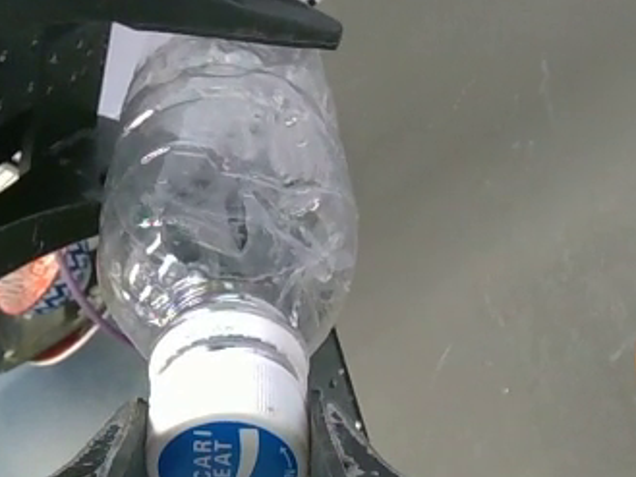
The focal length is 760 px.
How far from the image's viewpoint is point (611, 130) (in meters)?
0.510

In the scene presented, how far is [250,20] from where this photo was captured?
22.6 cm

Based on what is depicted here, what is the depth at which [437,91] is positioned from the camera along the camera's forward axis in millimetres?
612

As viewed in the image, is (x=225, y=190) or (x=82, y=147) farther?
(x=82, y=147)

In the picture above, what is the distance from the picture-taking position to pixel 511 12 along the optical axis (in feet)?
1.967

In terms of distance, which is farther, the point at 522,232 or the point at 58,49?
the point at 522,232

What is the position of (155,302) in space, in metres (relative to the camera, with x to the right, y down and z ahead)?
(-0.036, 0.014, 0.163)

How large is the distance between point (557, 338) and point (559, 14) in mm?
243

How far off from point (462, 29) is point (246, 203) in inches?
19.35

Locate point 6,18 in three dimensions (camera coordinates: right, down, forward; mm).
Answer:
(-73, -51, 175)

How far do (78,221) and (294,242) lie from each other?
0.093 m

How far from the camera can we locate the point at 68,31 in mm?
235

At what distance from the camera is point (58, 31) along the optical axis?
22.8 cm

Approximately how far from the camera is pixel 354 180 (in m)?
0.627

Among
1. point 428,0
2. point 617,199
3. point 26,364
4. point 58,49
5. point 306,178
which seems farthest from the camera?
point 26,364

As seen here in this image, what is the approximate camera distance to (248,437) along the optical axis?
0.381 ft

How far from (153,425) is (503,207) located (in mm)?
438

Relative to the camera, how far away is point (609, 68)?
53.0cm

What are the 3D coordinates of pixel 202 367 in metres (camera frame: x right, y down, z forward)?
(-0.020, 0.023, 0.131)

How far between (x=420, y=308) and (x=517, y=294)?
7.0 cm

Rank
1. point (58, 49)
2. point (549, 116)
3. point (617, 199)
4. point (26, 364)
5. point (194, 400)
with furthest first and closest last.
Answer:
point (26, 364), point (549, 116), point (617, 199), point (58, 49), point (194, 400)

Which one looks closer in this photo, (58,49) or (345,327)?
(58,49)

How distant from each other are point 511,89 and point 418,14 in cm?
13.1
